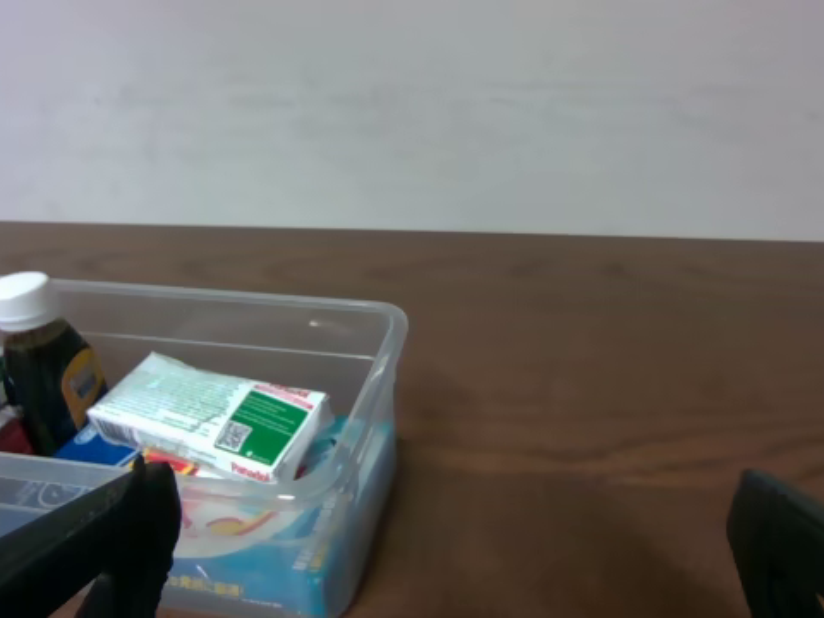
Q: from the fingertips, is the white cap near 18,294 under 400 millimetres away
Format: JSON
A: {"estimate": true}
